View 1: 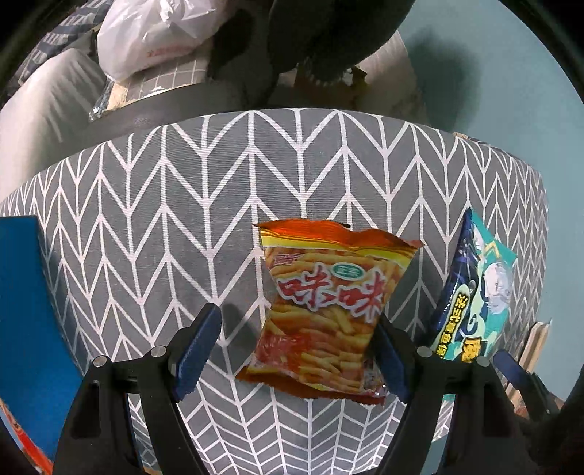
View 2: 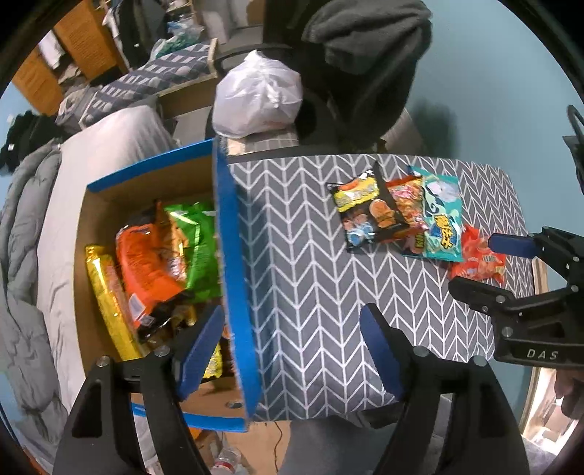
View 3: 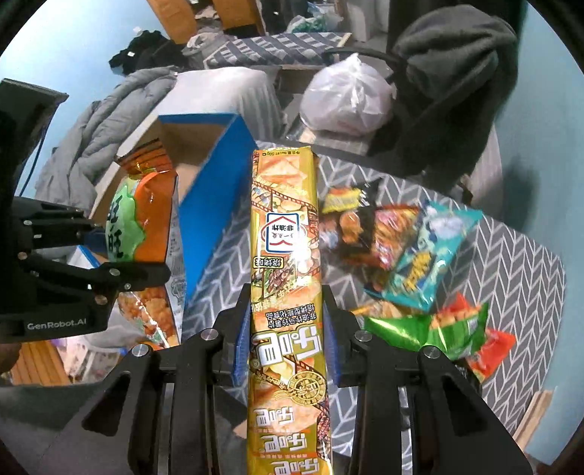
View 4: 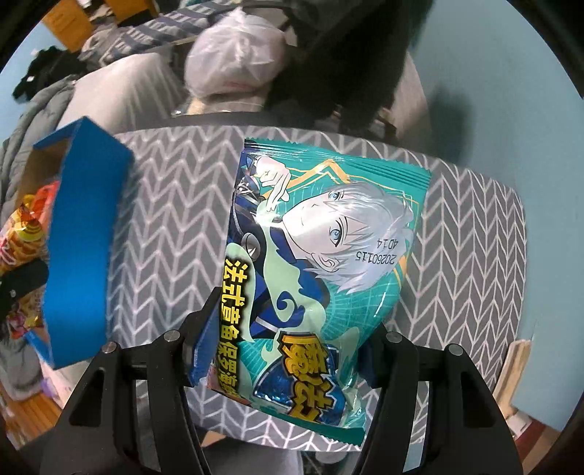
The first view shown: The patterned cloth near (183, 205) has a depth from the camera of 101 mm.
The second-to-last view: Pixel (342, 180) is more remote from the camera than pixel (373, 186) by 72 mm.
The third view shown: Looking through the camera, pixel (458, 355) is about 161 mm away.
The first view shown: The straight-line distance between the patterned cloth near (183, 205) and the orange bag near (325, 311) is 83 mm.
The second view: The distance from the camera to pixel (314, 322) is 281 mm.
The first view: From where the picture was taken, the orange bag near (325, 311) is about 87 mm away.
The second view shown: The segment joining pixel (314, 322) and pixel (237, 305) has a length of 113 mm.
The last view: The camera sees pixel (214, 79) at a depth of 417 mm.
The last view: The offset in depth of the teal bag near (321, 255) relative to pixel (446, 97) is -335 mm.
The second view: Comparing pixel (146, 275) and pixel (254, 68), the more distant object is pixel (254, 68).
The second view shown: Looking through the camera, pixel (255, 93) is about 476 mm away.
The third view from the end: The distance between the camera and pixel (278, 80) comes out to 491 mm.
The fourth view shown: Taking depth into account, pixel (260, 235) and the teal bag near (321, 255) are 26 mm apart.
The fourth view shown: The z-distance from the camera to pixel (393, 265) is 80 mm.
